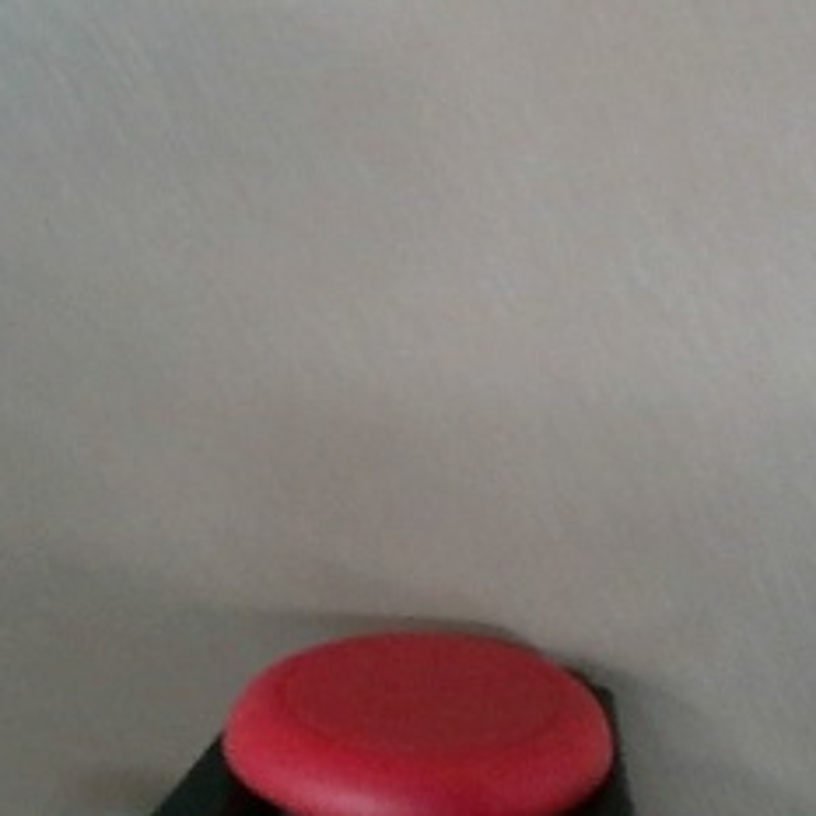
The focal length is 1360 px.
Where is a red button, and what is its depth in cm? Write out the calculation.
Pixel: (408, 747)
Opposite edges: (225, 751), (611, 751)
Size in the image = 611 - 225 = 386 px
True size ~ 3.8 cm
Distance from the camera = focal length * true size / size in the image = 1360 * 3.8 / 386 = 13.4 cm
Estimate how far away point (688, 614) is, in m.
0.153
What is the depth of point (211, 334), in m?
0.151
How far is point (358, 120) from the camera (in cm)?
15.0
